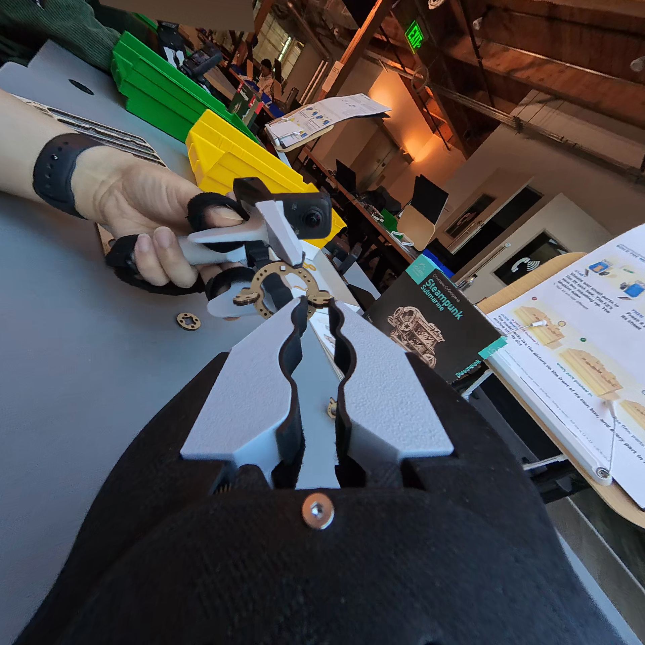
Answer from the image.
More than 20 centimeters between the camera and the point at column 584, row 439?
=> yep
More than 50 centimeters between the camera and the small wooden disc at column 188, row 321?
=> nope
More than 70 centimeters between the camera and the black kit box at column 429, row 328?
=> nope
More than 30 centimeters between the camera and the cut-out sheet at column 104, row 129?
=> yep
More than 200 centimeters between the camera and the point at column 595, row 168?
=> yep
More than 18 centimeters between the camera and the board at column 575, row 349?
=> yep
